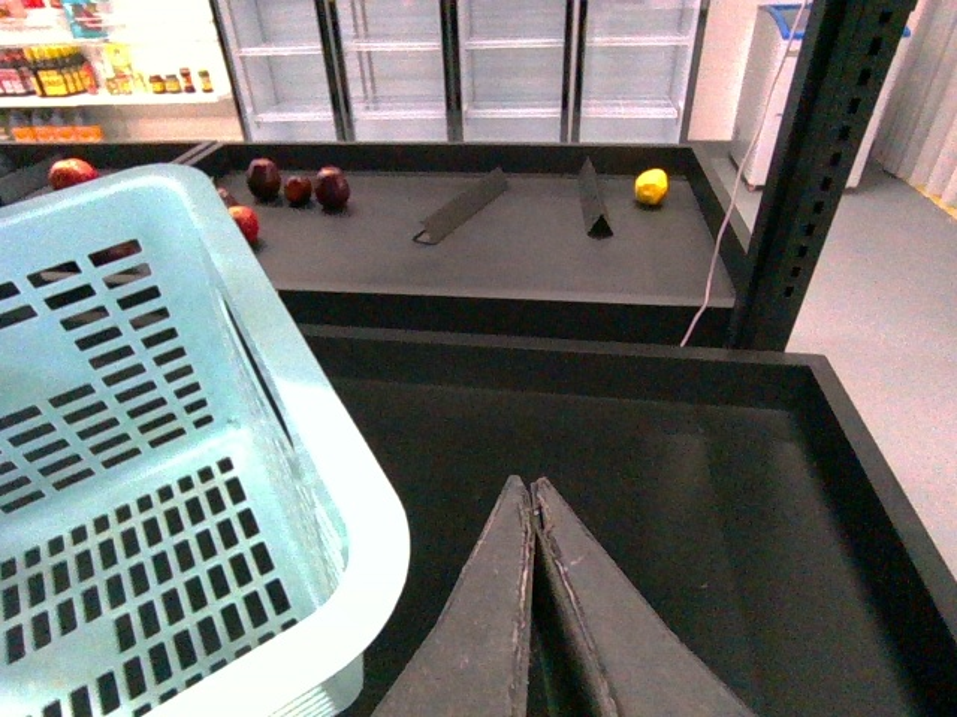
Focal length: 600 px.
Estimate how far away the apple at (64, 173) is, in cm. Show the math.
Real size ≈ 9.5 cm
Endpoints: (49, 178), (90, 165)
Size in pixels = √((90 − 49)² + (178 − 165)²) = 43 px
Depth = focal length × real size / size in pixels = 600 × 9.5 / 43 = 132.6 cm
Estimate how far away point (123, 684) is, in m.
0.317
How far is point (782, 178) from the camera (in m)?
0.639
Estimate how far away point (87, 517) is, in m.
0.377
